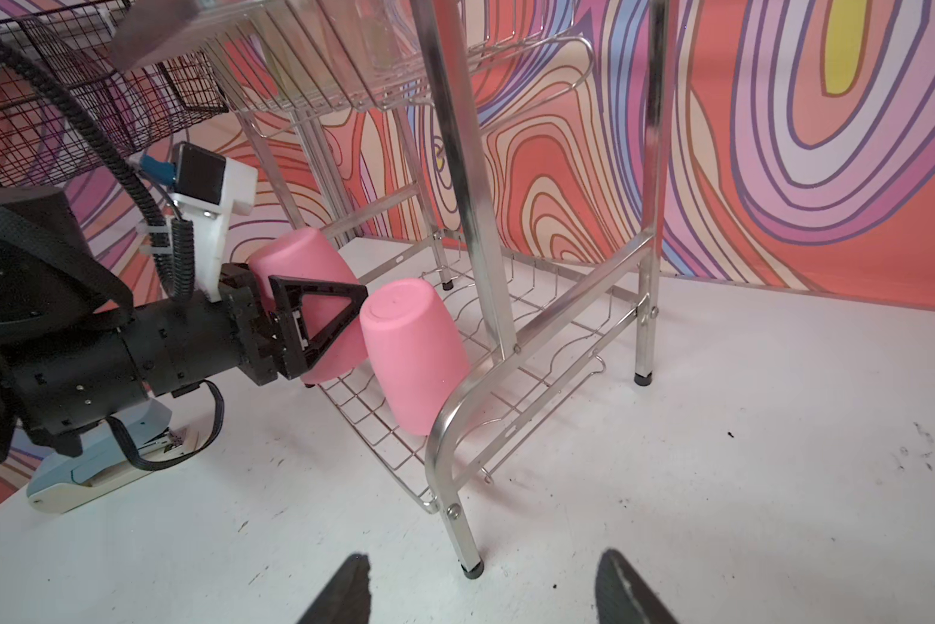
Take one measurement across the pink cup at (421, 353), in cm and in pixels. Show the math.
Physical size ≈ 6.8 cm
Endpoints: (375, 373), (459, 337)
Size in pixels = √((459 - 375)² + (373 - 337)²) = 91 px
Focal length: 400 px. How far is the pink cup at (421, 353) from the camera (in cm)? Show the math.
Distance = focal length × physical size / size in pixels = 400 × 6.8 / 91 = 29.9 cm
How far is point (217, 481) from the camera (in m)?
0.420
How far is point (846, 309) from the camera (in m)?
0.408
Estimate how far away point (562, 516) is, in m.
0.317
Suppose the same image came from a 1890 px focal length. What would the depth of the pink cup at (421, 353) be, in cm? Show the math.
Distance = focal length × physical size / size in pixels = 1890 × 6.8 / 91 = 141.2 cm
